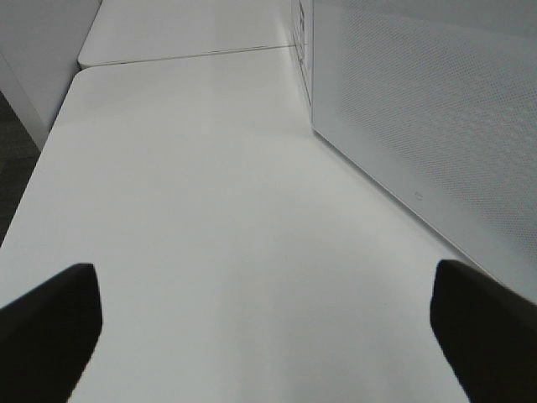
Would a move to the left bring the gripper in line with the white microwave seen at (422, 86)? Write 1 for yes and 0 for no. 0
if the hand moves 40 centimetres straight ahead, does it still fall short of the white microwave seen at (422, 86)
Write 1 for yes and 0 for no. 0
